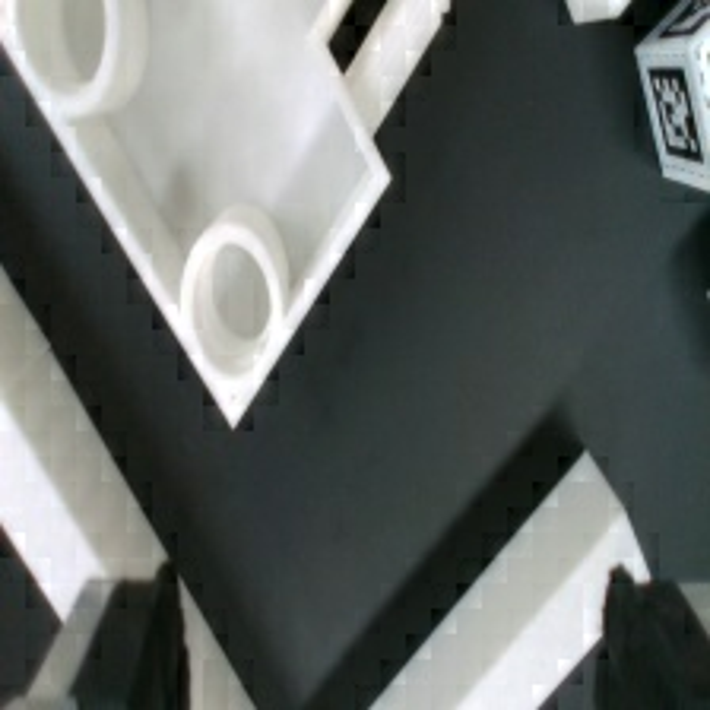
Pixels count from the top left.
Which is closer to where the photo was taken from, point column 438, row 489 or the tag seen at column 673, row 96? The tag seen at column 673, row 96
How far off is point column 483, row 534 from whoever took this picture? 8.4 in
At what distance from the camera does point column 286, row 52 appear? 6.9 in
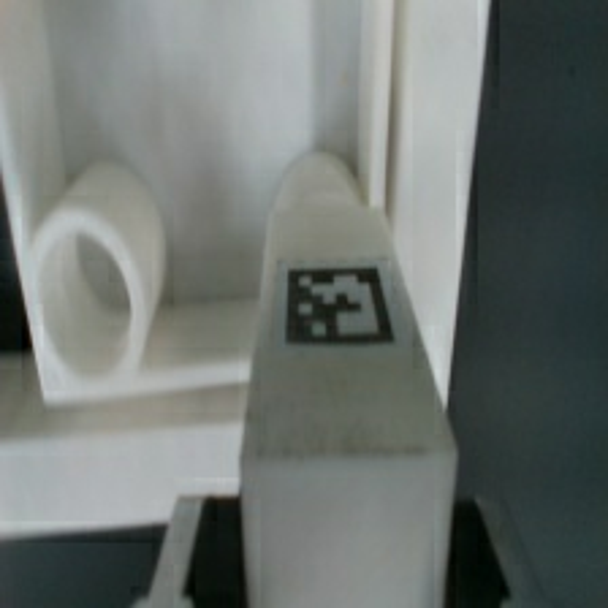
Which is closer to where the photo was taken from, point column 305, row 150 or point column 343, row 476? Point column 343, row 476
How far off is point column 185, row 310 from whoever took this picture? 6.0 in
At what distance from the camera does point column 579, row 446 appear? 7.3 in
